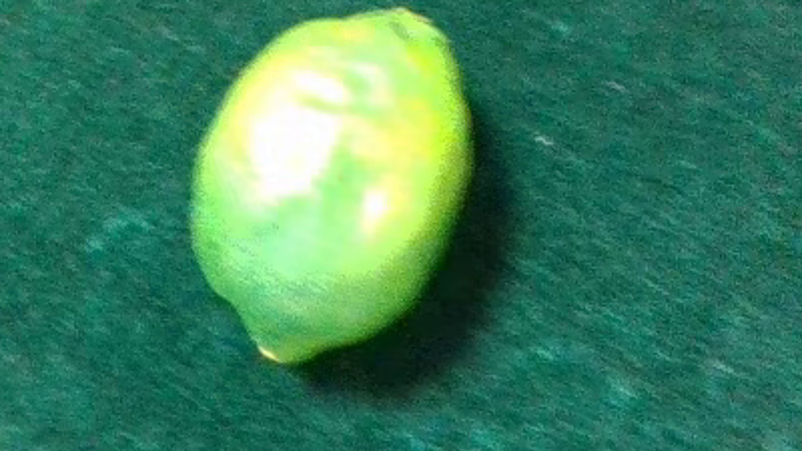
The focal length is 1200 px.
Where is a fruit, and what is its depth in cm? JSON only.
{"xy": [335, 149], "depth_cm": 26.4}
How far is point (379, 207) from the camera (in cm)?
26.9
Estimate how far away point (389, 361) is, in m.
0.322
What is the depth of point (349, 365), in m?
0.323
